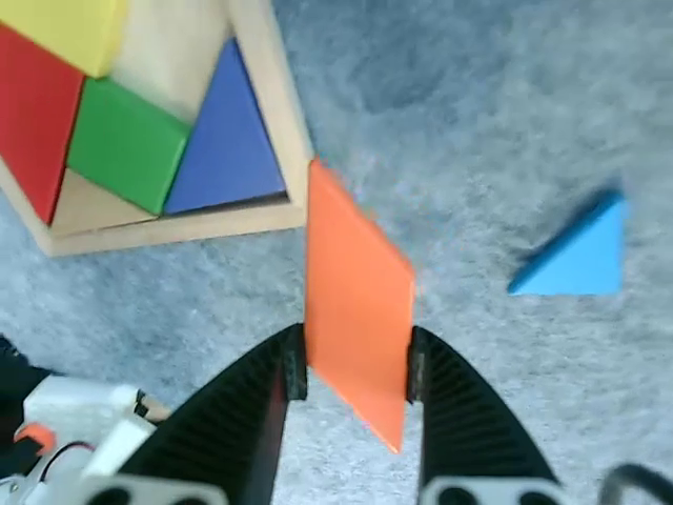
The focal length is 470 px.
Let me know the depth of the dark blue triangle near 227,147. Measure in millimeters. 154
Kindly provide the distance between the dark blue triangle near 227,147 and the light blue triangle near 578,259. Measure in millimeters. 120
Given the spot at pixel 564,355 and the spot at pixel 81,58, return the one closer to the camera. spot at pixel 81,58
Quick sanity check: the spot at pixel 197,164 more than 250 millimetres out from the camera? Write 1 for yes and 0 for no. 0
